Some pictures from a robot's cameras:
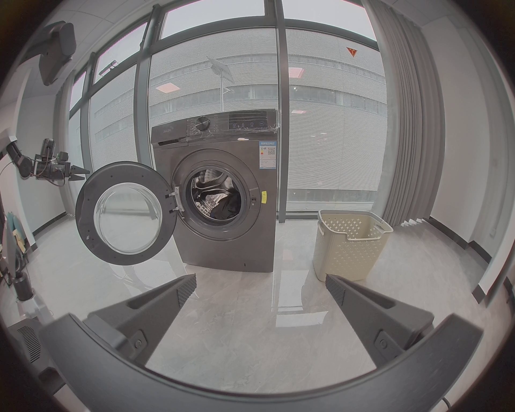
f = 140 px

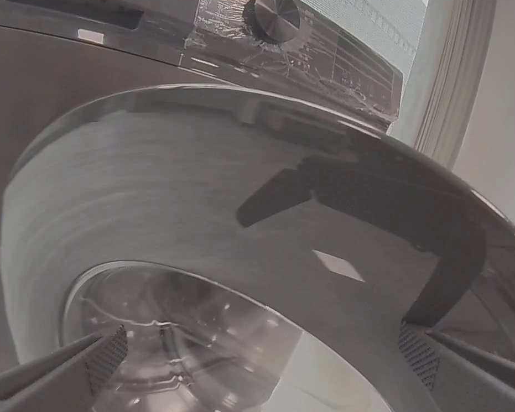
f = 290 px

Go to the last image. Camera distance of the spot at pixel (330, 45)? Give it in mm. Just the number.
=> 319
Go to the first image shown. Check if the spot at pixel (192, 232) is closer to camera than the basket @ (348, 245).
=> No
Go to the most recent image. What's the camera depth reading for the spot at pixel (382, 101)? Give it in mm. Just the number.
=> 405
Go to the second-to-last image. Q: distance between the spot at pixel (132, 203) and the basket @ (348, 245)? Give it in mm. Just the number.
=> 961
